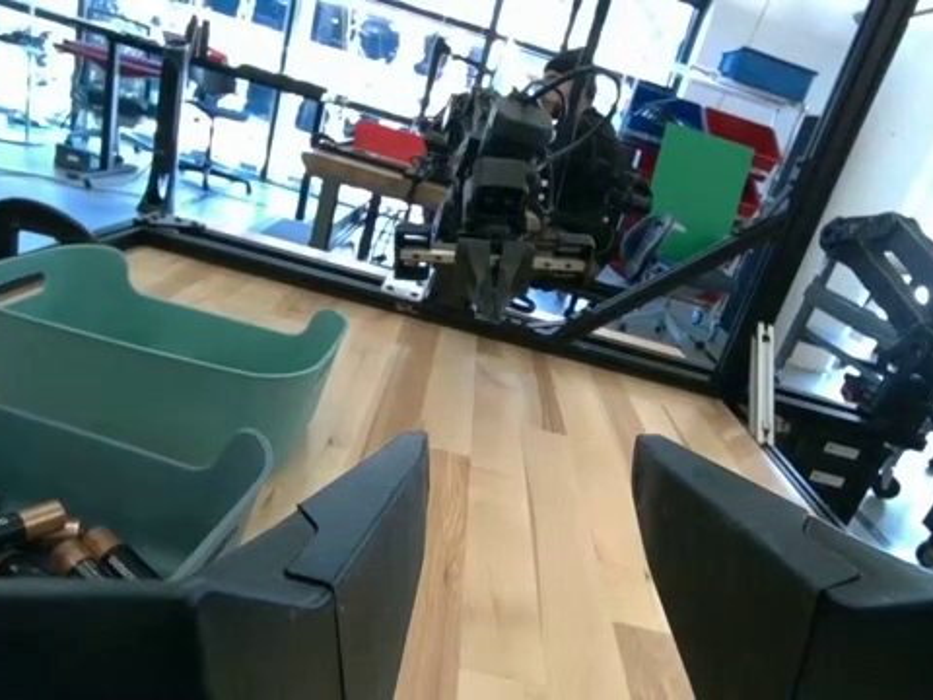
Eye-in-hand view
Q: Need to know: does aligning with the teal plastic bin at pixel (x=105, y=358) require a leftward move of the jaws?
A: Yes
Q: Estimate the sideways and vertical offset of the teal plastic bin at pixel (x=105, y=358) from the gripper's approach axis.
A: Left 20.4 cm and down 5.6 cm
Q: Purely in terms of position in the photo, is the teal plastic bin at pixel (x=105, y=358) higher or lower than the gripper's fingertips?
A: Higher
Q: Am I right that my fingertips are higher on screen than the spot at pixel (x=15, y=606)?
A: Yes
